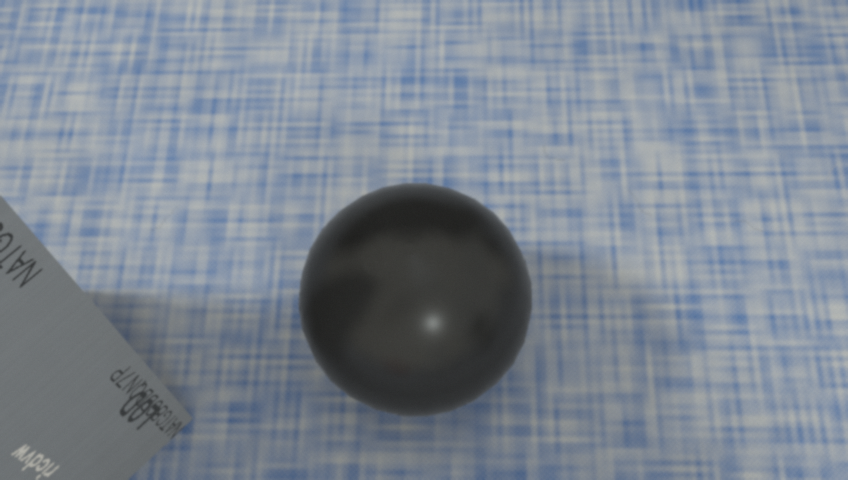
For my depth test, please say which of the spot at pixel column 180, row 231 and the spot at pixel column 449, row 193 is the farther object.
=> Of the spot at pixel column 180, row 231 and the spot at pixel column 449, row 193, the more remote from the camera is the spot at pixel column 180, row 231.
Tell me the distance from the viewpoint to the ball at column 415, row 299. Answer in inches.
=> In this image, the depth of the ball at column 415, row 299 is roughly 10.4 inches.
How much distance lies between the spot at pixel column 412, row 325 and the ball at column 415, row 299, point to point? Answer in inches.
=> A string stretched from the spot at pixel column 412, row 325 to the ball at column 415, row 299 would measure 0.3 inches.
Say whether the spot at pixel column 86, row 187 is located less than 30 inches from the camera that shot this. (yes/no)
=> Yes
